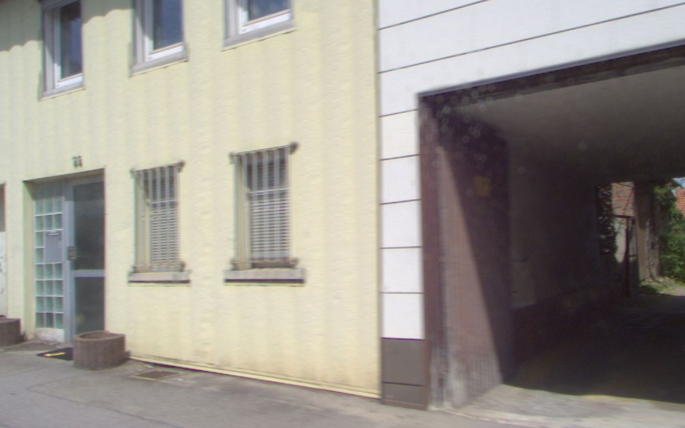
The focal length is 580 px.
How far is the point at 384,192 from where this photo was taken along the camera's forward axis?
15.4 feet

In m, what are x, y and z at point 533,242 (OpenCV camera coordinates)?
(2.31, 0.33, 6.92)

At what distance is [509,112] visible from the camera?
16.6ft

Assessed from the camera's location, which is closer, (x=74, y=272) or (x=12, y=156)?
(x=74, y=272)

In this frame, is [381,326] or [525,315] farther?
[525,315]

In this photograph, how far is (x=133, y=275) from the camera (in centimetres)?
640

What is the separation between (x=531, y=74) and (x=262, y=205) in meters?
2.80

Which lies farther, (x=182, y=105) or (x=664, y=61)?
(x=182, y=105)

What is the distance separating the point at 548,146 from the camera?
22.1ft

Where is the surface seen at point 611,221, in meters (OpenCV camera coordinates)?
(5.97, 0.17, 12.63)

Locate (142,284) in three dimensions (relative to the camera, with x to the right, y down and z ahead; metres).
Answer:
(-2.16, 0.74, 6.35)

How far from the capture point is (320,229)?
16.8 ft

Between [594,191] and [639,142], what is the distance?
13.9 feet

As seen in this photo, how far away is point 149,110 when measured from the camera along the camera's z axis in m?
6.41

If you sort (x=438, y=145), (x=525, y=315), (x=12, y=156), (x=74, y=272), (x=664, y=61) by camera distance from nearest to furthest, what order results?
(x=664, y=61) < (x=438, y=145) < (x=525, y=315) < (x=74, y=272) < (x=12, y=156)

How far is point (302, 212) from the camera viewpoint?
5.23 meters

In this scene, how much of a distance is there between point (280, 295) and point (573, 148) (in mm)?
3908

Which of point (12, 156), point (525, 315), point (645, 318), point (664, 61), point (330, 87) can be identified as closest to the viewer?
point (664, 61)

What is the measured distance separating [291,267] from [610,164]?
5206 mm

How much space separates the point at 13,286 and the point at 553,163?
24.3 ft

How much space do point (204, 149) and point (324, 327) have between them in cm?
221

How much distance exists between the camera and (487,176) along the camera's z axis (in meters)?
5.20

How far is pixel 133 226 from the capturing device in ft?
21.3
